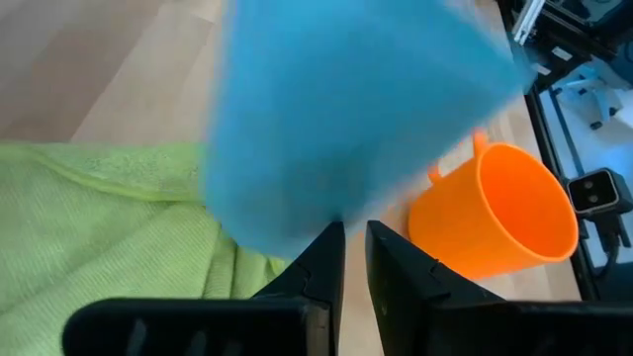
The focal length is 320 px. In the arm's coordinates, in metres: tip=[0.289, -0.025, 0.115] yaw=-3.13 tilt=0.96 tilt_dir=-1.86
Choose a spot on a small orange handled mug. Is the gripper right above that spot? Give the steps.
Small orange handled mug: at (493, 223)
Going straight down, the gripper lands at: (262, 302)
Offset right in the picture ≈ 0.117 m
Offset up in the picture ≈ 0.038 m
Picture right, in the arm's axes = (cos(yaw), sin(yaw)) = (cos(-3.13), sin(-3.13)) = (-1.000, -0.012)
Picture up, in the arm's axes = (-sin(yaw), cos(yaw)) = (0.012, -1.000)
Move = offset right · picture right + offset up · picture up = 0.117 · (-1.000, -0.012) + 0.038 · (0.012, -1.000) = (-0.117, -0.039) m
Goal = tip + move = (0.289, -0.025) + (-0.117, -0.039) = (0.172, -0.064) m
Distance to move = √((-0.117)² + (-0.039)²) = 0.123 m
Lined up (within 0.02 m)? 0.123 ≥ 0.02, so no
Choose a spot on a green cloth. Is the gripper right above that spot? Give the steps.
Green cloth: at (111, 232)
Going straight down, the gripper lands at: (262, 302)
Offset right in the picture ≈ -0.093 m
Offset up in the picture ≈ 0.027 m
Picture right, in the arm's axes = (cos(yaw), sin(yaw)) = (cos(-3.13), sin(-3.13)) = (-1.000, -0.012)
Picture up, in the arm's axes = (-sin(yaw), cos(yaw)) = (0.012, -1.000)
Move = offset right · picture right + offset up · picture up = -0.093 · (-1.000, -0.012) + 0.027 · (0.012, -1.000) = (0.093, -0.026) m
Goal = tip + move = (0.289, -0.025) + (0.093, -0.026) = (0.382, -0.051) m
Distance to move = √(0.093² + (-0.026)²) = 0.097 m
Lined up (within 0.02 m)? 0.097 ≥ 0.02, so no
